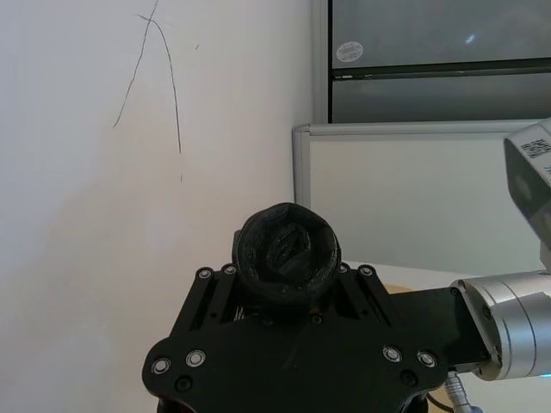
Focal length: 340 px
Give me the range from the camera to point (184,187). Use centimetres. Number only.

33.2

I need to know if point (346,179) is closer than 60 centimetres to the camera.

No.

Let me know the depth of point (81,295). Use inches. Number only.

8.4

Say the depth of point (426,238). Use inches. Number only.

32.4

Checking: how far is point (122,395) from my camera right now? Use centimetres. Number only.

25.8

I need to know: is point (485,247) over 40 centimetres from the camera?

Yes.

